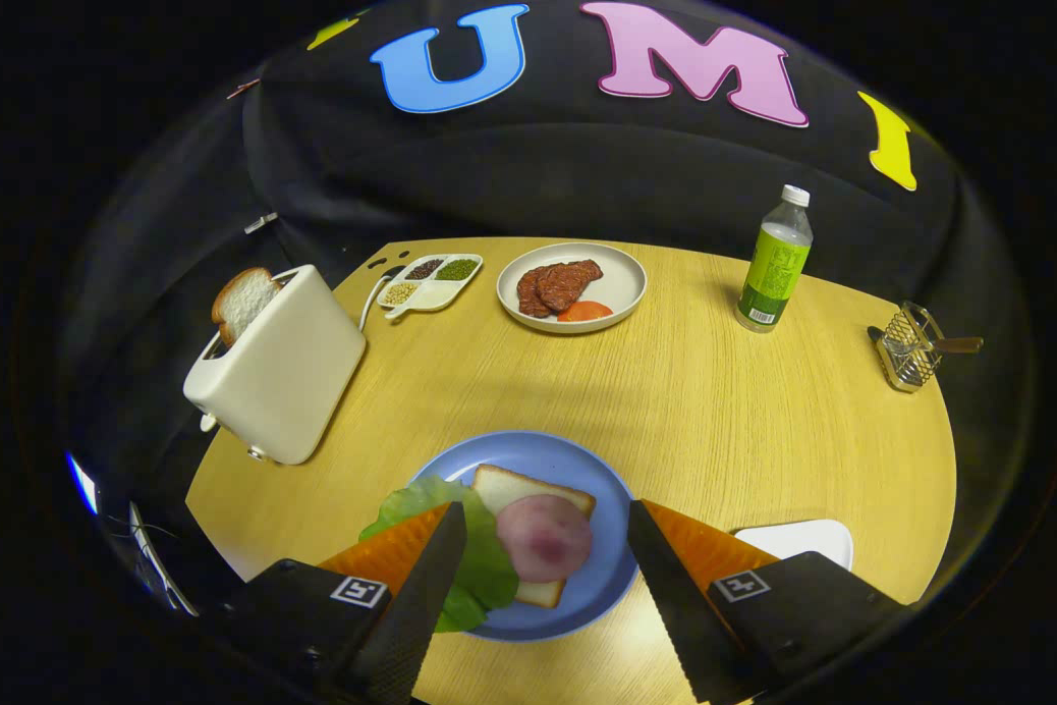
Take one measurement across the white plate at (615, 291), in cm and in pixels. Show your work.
Actual size ≈ 20.0 cm
Edges: (497, 287), (646, 287)
Apparent size = 646 - 497 = 149 px
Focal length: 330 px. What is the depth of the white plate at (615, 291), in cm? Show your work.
Distance from the camera = focal length × actual size / apparent size = 330 × 20.0 / 149 = 44.3 cm
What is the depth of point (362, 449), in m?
0.309
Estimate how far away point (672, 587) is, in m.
0.085
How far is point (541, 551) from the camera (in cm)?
20.8
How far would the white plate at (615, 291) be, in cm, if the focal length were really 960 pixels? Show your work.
Distance from the camera = focal length × actual size / apparent size = 960 × 20.0 / 149 = 128.9 cm
